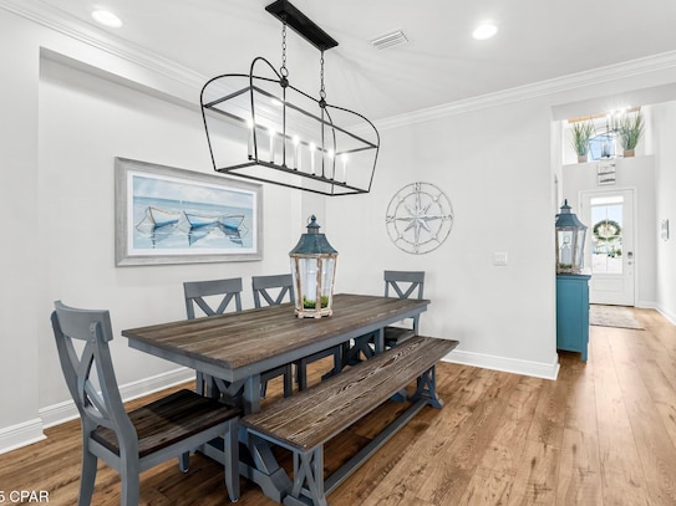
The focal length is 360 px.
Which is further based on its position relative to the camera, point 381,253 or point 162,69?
point 381,253

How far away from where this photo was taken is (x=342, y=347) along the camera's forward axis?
2965 millimetres

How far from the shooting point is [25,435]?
2.29m

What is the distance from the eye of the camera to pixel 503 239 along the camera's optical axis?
3470 millimetres

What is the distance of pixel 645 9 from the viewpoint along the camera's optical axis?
219cm

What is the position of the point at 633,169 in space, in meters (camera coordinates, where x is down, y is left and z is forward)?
(-1.57, -5.57, 6.45)

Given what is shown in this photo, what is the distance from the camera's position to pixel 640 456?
193 centimetres

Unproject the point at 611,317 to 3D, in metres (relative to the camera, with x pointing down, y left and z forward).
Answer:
(1.06, -4.47, 5.58)

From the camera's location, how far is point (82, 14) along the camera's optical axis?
244 cm

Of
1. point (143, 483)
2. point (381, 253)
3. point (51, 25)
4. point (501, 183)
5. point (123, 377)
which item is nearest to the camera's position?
point (143, 483)

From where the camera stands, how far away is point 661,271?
5.94 metres

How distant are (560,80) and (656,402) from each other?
9.14 ft

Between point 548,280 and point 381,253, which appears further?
point 381,253

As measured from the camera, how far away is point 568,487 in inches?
67.6

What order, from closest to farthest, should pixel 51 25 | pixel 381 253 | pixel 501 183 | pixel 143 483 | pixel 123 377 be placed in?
pixel 143 483
pixel 51 25
pixel 123 377
pixel 501 183
pixel 381 253

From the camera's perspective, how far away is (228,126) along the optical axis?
12.4 feet

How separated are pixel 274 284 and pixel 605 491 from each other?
257 centimetres

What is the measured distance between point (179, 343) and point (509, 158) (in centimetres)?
326

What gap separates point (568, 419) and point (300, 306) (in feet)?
6.63

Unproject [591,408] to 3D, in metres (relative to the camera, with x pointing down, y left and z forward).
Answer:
(1.16, -1.89, 2.55)

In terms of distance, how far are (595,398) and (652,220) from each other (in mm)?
5506

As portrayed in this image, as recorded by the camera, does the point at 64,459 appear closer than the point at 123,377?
Yes

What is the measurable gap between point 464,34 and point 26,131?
9.69 feet
